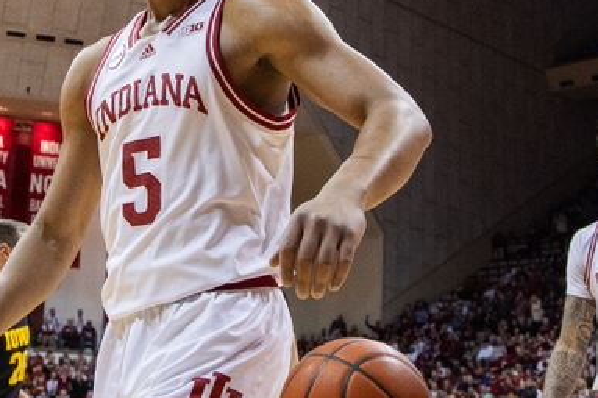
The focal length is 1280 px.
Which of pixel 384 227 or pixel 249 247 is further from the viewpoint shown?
pixel 384 227

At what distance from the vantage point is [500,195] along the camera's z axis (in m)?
32.3

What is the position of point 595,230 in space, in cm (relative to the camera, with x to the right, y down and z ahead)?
(133, 14, 578)

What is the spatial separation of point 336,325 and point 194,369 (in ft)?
94.4

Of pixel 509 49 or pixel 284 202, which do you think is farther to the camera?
pixel 509 49

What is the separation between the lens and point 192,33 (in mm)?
2877

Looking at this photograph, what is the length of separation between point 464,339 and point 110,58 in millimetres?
25841

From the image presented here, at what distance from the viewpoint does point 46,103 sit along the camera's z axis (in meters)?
28.5

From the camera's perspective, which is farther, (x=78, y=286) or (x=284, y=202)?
(x=78, y=286)

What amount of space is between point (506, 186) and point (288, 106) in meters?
30.0

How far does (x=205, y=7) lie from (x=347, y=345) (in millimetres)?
846

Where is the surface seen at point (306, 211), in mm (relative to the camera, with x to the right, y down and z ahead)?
(13, 21, 2114)

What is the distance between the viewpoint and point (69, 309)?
30381 mm

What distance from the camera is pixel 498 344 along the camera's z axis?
2688cm

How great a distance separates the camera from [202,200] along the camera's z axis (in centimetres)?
278

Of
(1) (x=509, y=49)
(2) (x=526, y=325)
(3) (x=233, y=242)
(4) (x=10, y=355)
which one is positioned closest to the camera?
(3) (x=233, y=242)

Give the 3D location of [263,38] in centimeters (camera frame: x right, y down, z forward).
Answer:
(-8, -35, 275)

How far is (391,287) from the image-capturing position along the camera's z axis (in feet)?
99.7

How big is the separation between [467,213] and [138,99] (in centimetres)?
2916

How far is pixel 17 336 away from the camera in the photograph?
594 centimetres

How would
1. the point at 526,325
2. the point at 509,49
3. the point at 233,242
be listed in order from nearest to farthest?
the point at 233,242 < the point at 526,325 < the point at 509,49

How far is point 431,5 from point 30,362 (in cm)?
1254

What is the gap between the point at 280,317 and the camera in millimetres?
2820
